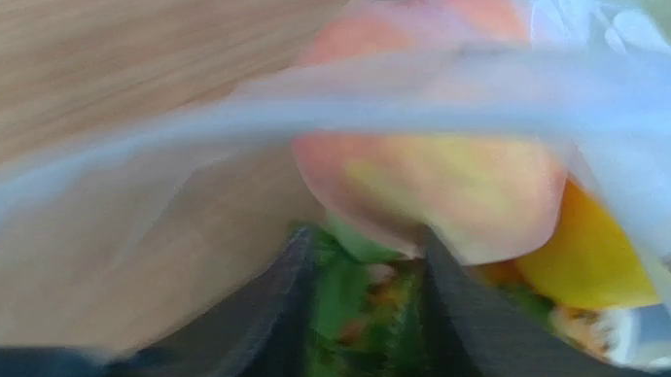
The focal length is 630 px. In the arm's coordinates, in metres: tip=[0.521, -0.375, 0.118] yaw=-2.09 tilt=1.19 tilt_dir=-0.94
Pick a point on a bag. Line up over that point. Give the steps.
Bag: pixel (151, 209)
Where the gripper would land: (166, 240)
Offset right in the image ≈ -0.007 m
Offset up in the image ≈ 0.010 m
Image right, in the arm's axes = (cos(yaw), sin(yaw)) = (cos(-2.09), sin(-2.09)) = (-0.496, -0.868)
Image up, in the arm's axes = (-sin(yaw), cos(yaw)) = (0.868, -0.496)
Move = offset right × image right + offset up × image up = -0.007 × (-0.496, -0.868) + 0.010 × (0.868, -0.496) = (0.012, 0.001) m
Goal = tip + move = (0.521, -0.375) + (0.012, 0.001) = (0.533, -0.374) m
Distance to move = √(0.012² + 0.001²) = 0.012 m
Lined up already (within 0.02 m)? 0.012 < 0.02, so yes
